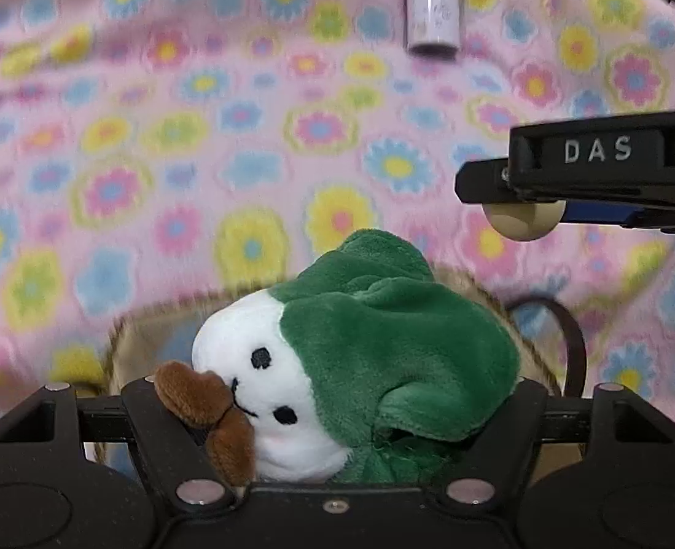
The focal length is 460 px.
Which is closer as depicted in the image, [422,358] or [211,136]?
[422,358]

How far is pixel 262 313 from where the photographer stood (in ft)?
0.329

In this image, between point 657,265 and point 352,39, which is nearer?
point 657,265

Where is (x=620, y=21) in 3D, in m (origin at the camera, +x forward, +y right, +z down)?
(0.332, 0.276, -0.240)

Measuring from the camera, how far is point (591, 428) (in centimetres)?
7.8

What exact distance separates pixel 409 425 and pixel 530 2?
533mm

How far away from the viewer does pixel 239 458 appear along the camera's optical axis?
0.293 ft

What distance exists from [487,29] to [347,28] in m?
0.172

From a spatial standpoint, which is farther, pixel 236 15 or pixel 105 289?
pixel 236 15

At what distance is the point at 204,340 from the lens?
10.3 centimetres

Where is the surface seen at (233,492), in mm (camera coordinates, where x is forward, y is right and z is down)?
(62, -15, 33)

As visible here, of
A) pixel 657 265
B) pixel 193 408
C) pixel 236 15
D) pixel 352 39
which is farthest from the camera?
pixel 352 39

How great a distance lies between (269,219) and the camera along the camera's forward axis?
12.17 inches

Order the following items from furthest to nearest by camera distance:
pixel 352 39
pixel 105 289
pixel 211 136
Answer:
pixel 352 39
pixel 211 136
pixel 105 289

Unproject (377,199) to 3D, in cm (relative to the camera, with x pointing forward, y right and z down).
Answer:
(33.1, 2.9, -5.5)

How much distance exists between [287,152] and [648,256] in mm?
304

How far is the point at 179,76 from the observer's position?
0.440 metres

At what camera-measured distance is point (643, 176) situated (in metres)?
0.078

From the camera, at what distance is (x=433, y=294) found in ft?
0.335

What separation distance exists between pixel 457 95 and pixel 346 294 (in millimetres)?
410

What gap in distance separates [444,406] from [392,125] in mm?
355

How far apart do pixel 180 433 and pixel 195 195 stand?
268 millimetres

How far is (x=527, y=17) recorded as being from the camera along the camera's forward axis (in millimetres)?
441
